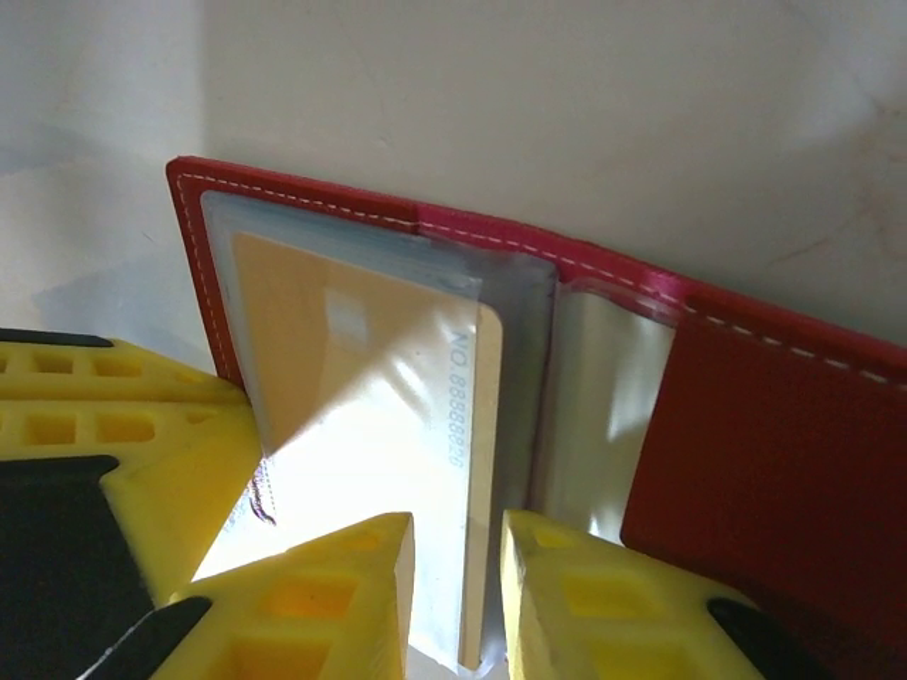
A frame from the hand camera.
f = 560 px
To line the hand up with the card holder at pixel (782, 404), how far left or right, and how far up or down?
Answer:
right: 4 centimeters; up: 4 centimeters
Please tell me the depth of the card holder at pixel (782, 404) as seen from the camera.
Answer:
6 centimeters
